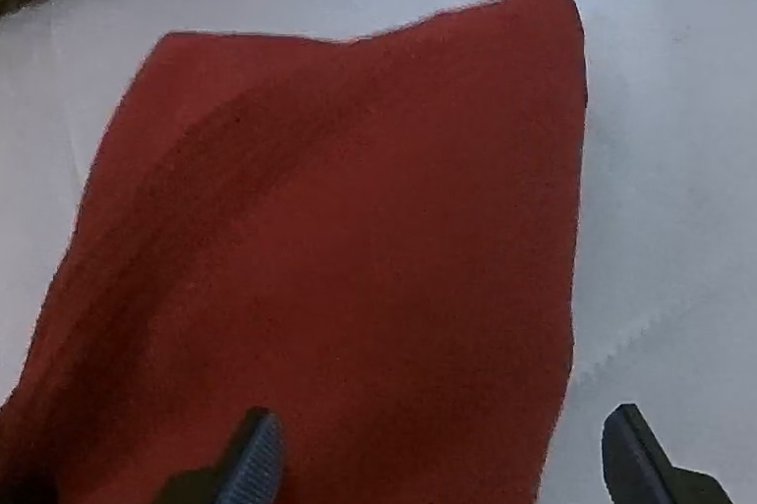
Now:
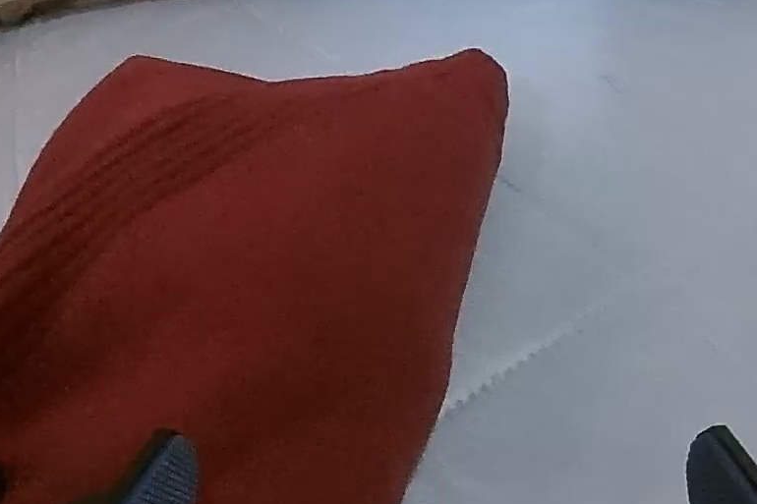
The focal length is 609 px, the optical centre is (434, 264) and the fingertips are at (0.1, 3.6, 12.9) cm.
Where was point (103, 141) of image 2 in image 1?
[165, 126]
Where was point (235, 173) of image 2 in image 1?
[312, 148]
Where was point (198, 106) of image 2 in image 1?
[260, 76]
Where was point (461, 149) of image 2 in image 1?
[545, 100]
